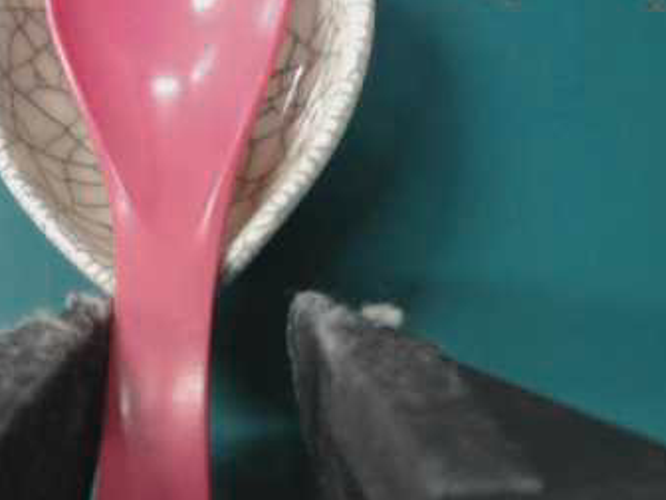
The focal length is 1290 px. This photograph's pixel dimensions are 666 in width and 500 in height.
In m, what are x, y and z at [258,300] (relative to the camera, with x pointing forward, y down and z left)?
(0.199, 0.008, 0.012)

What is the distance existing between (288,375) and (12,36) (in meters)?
0.068

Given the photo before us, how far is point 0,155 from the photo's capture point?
0.183 m

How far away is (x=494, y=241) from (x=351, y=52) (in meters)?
0.039

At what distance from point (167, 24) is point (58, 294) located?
0.045 meters

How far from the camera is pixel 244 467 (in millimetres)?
185

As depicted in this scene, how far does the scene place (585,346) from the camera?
19.6 centimetres

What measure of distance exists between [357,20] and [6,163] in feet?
0.182

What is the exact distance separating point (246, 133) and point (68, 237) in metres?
0.030

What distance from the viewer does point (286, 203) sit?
0.187 metres

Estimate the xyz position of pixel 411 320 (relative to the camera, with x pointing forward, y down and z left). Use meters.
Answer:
(0.198, 0.011, -0.012)

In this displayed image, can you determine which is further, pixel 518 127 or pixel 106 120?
pixel 518 127

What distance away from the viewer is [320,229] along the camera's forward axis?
0.679 feet

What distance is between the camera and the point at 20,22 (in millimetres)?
201

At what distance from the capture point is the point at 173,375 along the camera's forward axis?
16.8cm

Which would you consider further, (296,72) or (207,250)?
(296,72)

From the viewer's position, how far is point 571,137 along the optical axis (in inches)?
8.54

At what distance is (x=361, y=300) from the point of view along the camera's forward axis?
0.654ft

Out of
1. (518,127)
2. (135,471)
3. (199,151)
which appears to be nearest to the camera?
(135,471)

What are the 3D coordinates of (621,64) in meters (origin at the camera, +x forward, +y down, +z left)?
(0.225, -0.032, -0.049)

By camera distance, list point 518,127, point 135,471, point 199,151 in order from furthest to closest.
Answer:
point 518,127
point 199,151
point 135,471

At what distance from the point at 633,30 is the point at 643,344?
0.062 meters
